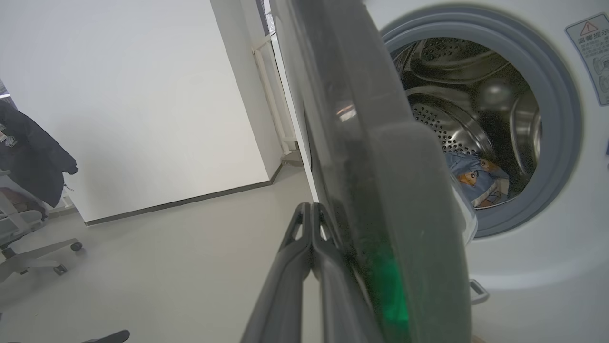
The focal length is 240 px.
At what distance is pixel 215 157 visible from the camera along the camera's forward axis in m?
1.777

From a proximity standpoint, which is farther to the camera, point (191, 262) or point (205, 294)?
point (191, 262)

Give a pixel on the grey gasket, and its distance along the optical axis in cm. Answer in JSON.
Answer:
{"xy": [561, 142], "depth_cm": 22.0}

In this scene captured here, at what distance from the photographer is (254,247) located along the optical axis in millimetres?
990

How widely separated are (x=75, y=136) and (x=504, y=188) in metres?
2.600

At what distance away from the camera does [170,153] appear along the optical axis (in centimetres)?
171.5

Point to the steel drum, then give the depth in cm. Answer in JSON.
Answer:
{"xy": [452, 95], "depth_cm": 55.6}

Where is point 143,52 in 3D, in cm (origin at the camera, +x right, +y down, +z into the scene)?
(-103.0, -75.5, 148.4)

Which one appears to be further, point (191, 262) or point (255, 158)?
point (255, 158)

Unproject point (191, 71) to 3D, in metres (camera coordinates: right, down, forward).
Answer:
(-0.772, -0.675, 1.597)

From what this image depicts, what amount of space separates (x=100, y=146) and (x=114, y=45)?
81.4 cm

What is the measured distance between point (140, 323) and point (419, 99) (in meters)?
1.082

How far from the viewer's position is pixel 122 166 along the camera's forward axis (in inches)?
72.09

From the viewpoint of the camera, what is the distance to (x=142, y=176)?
70.70 inches

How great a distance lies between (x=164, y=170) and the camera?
5.768 ft

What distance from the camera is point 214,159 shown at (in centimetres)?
177.8

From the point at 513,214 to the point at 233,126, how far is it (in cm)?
166.6

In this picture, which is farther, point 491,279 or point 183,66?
point 183,66

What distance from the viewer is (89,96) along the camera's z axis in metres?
1.650
